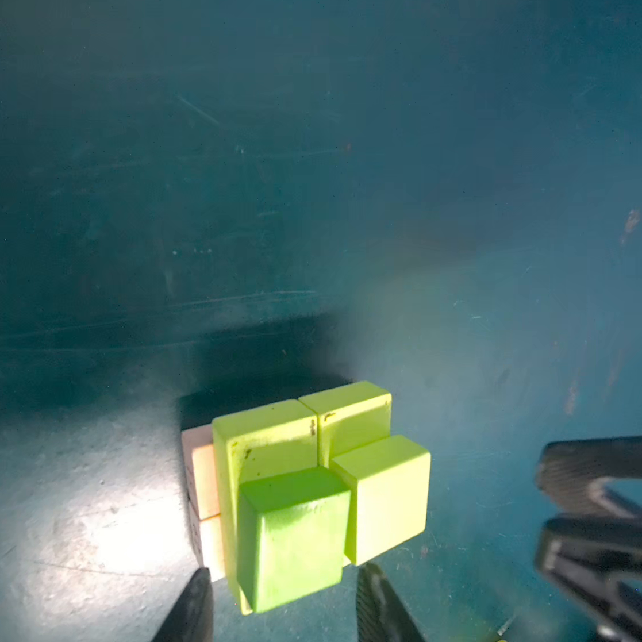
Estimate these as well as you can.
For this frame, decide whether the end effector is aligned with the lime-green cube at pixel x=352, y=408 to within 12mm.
no

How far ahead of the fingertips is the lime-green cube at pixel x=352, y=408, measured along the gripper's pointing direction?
0.045m

